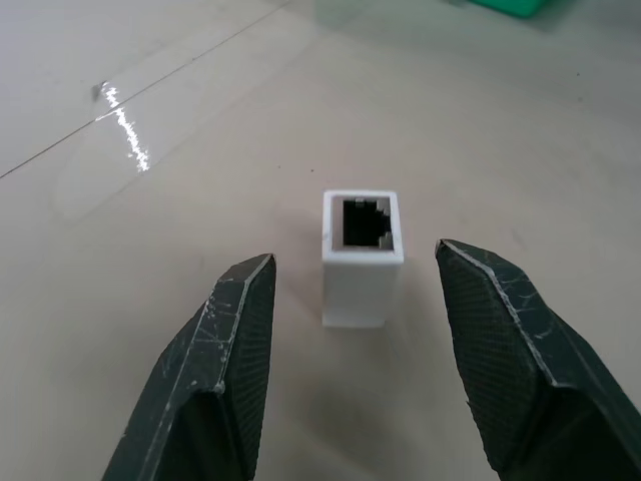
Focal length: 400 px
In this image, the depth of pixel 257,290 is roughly 8.2 centimeters.
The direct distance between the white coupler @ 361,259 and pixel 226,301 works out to 2.8 centimeters.
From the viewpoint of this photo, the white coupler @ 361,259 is 8.2 centimeters away.
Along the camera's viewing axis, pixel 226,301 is 7.3 centimeters out.
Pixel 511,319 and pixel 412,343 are 3.9 centimeters apart.
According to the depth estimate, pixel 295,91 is 16.9 centimeters from the camera.
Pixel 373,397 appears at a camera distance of 9.5 centimeters.
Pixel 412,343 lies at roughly 10.1 centimeters from the camera.
